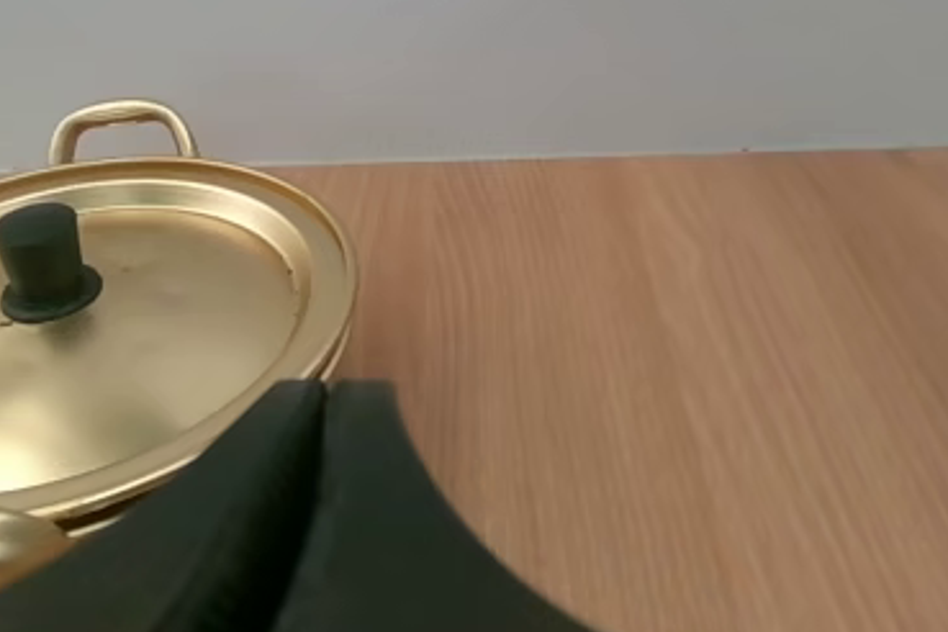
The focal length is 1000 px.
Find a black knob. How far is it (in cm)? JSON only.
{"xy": [42, 260], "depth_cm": 25.8}
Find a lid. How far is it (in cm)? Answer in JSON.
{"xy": [140, 355], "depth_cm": 25.3}
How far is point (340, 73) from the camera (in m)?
0.49
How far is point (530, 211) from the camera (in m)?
0.46
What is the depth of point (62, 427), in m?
0.23
